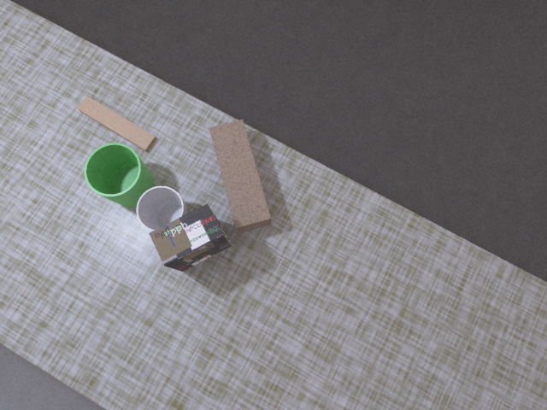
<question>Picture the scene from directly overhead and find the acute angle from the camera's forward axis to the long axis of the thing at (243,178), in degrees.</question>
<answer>Roughly 18°.</answer>
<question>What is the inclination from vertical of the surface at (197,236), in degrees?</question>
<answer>Roughly 90°.</answer>
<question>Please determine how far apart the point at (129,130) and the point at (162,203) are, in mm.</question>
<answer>Roughly 145 millimetres.</answer>
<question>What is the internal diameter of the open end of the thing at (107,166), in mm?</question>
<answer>Roughly 77 millimetres.</answer>
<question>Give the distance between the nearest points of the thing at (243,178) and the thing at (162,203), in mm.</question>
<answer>Roughly 65 millimetres.</answer>
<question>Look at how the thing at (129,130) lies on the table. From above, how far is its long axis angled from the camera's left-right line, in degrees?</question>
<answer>Roughly 32°.</answer>
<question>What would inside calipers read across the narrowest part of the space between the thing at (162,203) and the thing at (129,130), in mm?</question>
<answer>Roughly 96 millimetres.</answer>
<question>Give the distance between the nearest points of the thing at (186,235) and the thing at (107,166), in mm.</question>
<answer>Roughly 79 millimetres.</answer>
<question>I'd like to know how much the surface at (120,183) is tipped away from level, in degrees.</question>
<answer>Roughly 0°.</answer>
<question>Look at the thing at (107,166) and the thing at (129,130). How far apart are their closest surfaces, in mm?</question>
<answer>Roughly 25 millimetres.</answer>
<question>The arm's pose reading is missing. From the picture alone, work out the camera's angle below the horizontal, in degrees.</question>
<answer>Roughly 77°.</answer>
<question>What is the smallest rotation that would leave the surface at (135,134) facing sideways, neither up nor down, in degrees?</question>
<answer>Roughly 90°.</answer>
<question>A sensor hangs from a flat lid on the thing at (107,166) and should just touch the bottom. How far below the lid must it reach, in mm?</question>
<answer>Roughly 87 millimetres.</answer>
